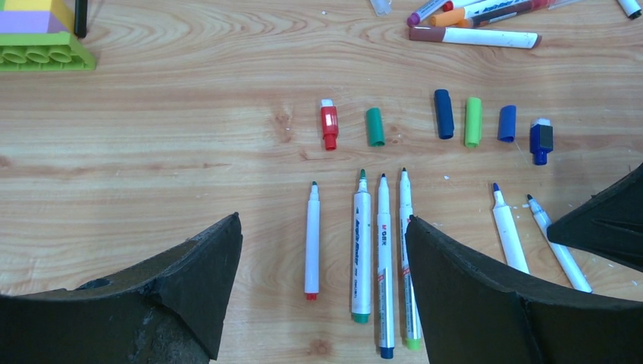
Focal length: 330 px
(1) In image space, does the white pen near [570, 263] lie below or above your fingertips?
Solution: below
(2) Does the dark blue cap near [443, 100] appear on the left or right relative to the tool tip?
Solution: right
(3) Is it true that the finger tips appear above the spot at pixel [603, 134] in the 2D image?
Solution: no
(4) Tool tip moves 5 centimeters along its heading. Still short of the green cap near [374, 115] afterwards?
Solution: yes
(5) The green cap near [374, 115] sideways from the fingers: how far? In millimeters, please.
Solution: right: 39 millimeters
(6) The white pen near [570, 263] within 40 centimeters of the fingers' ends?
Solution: yes
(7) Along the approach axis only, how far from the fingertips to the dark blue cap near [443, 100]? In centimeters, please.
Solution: 14.6 centimeters
